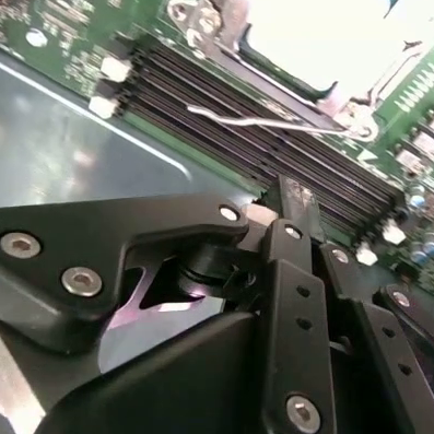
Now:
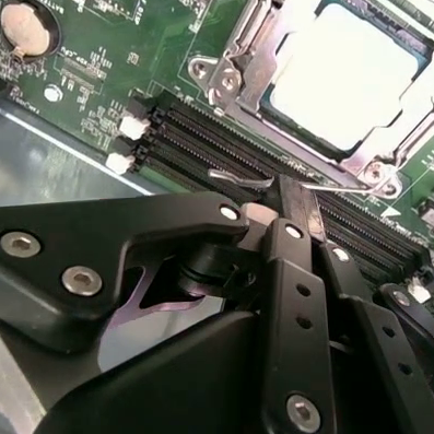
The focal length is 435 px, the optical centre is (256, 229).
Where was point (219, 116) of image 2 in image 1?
[199, 59]
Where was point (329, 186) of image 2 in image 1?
[306, 127]
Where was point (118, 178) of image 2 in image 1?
[103, 124]
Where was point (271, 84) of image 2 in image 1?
[249, 24]
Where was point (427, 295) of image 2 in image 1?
[402, 236]
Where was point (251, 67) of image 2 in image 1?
[229, 6]
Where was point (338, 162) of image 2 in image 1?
[315, 103]
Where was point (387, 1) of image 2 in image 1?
out of view
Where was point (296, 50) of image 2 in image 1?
out of view
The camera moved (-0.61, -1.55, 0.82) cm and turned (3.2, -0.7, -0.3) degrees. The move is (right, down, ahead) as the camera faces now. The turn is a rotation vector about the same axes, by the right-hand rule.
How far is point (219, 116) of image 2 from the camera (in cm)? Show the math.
Match in image 1: (199, 59)
Lens distortion: small
With the camera's turn undone = (199, 59) rotated by (-3.2, 0.7, 0.3) degrees = (206, 86)
Disparity in y = 86 - 116 = -30 px
Pixels from centre = 86 - 229 = -143 px
Depth = (focal length * move down - pixels from centre * move ahead) / disparity = (435 * (-1.55) - (-143) * 0.82) / (-30) = (-674.25 - (-117.26)) / (-30) = -556.99 / (-30) = 18.6 cm
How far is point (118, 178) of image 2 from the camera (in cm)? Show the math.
Match in image 1: (103, 124)
Lens distortion: small
With the camera's turn undone = (103, 124) rotated by (-3.2, 0.7, 0.3) degrees = (111, 149)
Disparity in y = 149 - 178 = -29 px
Pixels from centre = 149 - 229 = -80 px
Depth = (focal length * move down - pixels from centre * move ahead) / disparity = (435 * (-1.55) - (-80) * 0.82) / (-29) = (-674.25 - (-65.6)) / (-29) = -608.65 / (-29) = 21.0 cm
